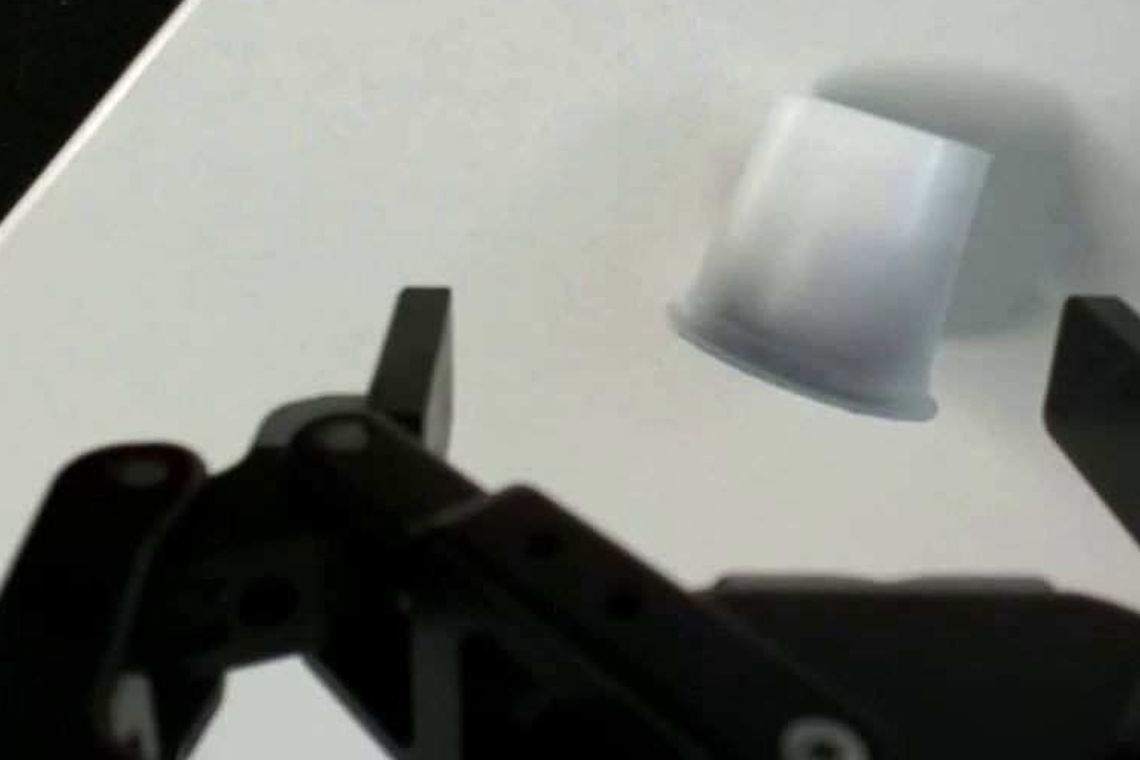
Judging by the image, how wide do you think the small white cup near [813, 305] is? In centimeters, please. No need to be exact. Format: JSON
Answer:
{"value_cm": 4}
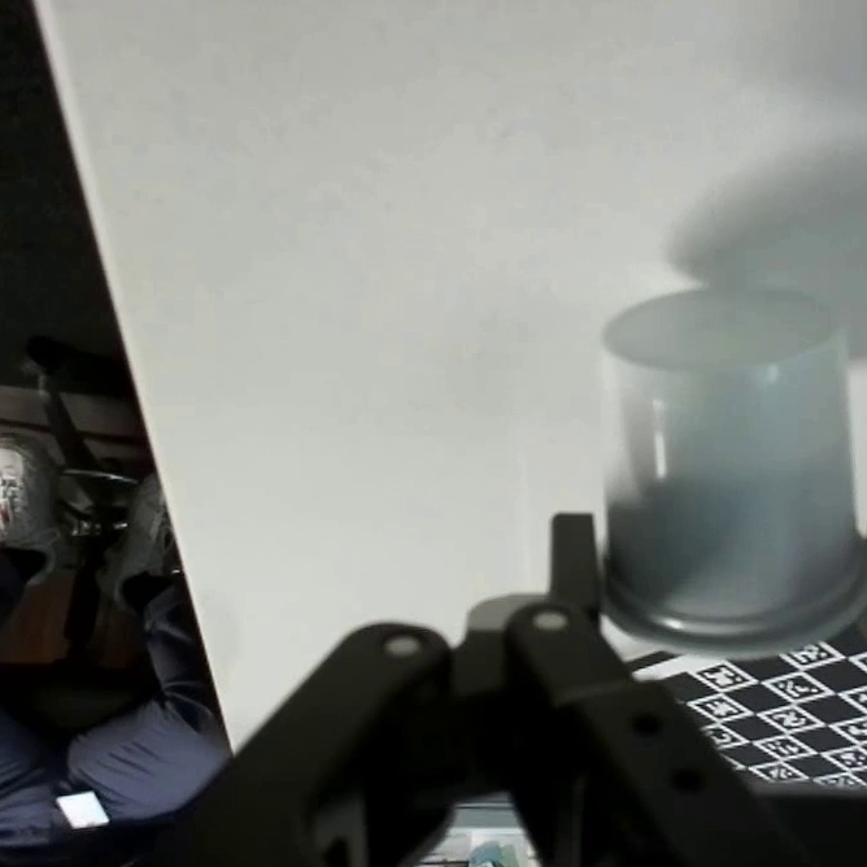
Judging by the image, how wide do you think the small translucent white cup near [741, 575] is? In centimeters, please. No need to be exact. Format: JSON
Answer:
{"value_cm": 4}
